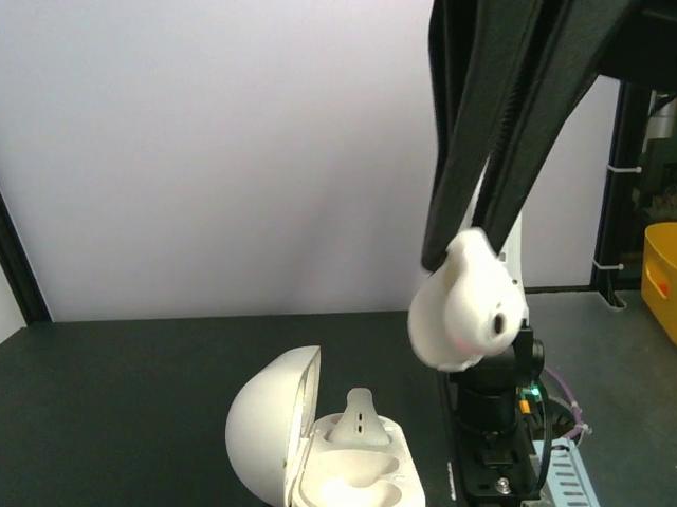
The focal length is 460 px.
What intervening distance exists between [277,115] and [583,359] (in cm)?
55.6

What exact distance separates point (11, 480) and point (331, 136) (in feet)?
1.92

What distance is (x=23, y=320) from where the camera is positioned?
33.79 inches

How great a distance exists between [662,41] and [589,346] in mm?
608

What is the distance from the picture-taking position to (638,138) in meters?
0.64

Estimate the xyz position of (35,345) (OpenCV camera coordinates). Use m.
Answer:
(-0.496, 0.152, 0.766)

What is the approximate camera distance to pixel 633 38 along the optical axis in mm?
110

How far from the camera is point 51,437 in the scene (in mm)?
563

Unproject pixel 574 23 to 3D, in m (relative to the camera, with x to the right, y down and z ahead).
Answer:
(0.039, -0.038, 0.074)

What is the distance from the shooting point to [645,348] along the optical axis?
60.6cm

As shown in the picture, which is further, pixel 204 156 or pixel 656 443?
pixel 204 156

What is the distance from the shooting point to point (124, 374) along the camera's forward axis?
668 mm

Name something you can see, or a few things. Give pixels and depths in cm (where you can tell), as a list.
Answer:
- open white case (369, 481)
- white earbud (464, 312): 7.4 cm

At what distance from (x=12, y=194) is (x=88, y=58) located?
0.28m

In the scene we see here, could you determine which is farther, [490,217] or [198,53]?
[198,53]

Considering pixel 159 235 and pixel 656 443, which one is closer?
pixel 656 443

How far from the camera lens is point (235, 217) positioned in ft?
2.54

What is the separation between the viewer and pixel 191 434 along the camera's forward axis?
0.55m
